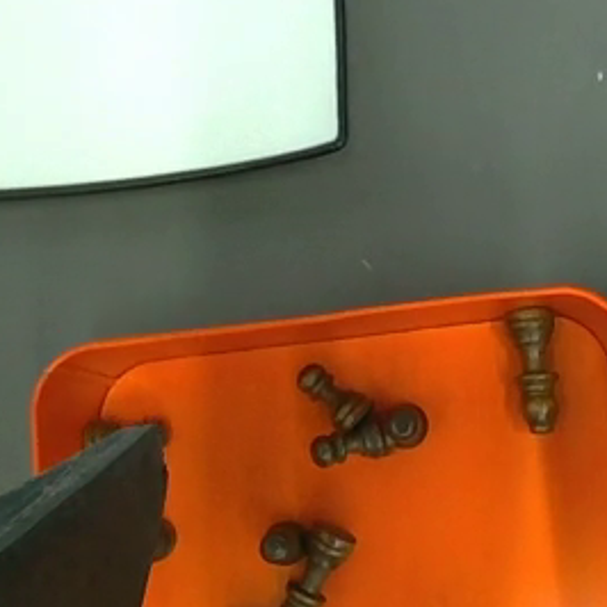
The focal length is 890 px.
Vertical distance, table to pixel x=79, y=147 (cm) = 1.5
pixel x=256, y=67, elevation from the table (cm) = 1.8
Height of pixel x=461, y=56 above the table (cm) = 0.0
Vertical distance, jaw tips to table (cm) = 16.7
